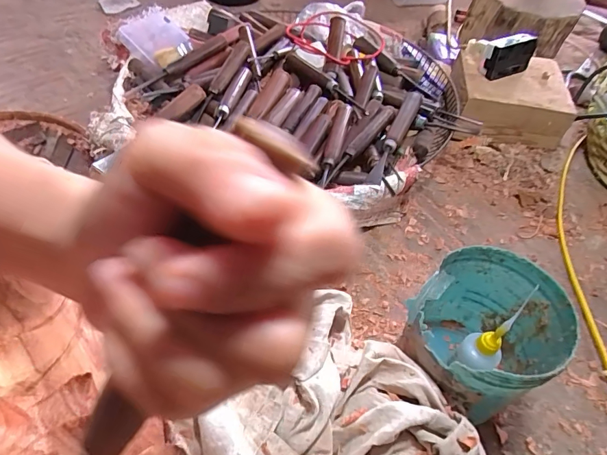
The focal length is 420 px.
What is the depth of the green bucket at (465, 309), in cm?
35.8
